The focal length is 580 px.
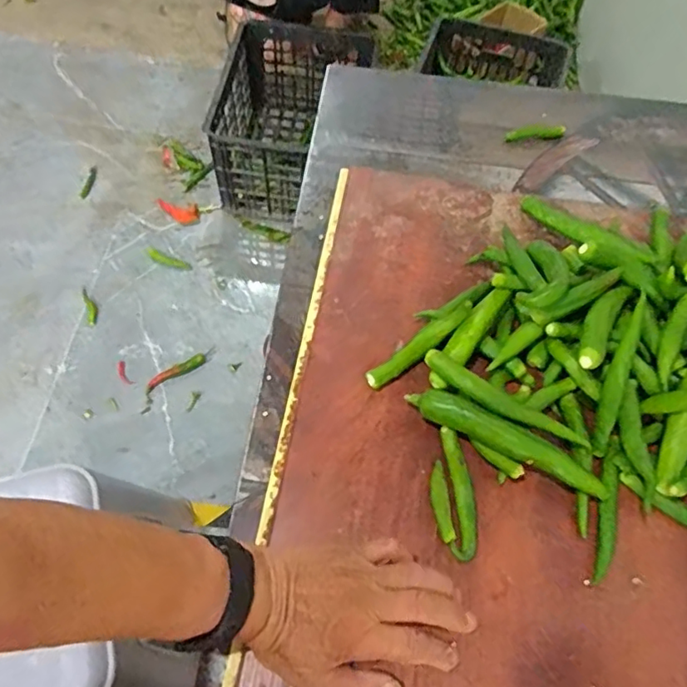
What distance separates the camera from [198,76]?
1.905m

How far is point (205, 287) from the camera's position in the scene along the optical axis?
1.505m

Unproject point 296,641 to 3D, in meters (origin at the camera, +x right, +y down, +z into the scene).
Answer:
(-0.030, 0.190, 0.369)

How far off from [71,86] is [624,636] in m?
2.020

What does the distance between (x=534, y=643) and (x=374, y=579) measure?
0.132 metres

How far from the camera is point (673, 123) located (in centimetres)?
71.6

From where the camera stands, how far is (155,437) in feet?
4.288

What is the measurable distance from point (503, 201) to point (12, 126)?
1637 mm

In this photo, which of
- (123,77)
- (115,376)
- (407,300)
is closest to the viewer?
(407,300)

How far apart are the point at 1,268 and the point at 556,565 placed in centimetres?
150.0

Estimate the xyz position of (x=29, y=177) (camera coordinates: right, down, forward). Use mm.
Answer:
(-868, -459, 1597)

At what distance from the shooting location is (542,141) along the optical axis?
2.254 feet

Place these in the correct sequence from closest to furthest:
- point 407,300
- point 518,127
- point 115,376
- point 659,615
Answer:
point 659,615
point 407,300
point 518,127
point 115,376

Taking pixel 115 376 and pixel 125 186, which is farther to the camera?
pixel 125 186

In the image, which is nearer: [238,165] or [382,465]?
[382,465]

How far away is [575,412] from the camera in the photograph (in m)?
0.484

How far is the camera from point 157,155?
1.744 meters

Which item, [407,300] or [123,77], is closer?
[407,300]

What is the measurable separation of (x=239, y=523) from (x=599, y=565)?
0.277m

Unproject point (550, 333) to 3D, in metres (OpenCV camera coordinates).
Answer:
(0.177, -0.009, 0.495)

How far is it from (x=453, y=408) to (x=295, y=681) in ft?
0.736

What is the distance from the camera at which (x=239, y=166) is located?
4.954 feet

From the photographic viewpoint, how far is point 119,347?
1.393 m
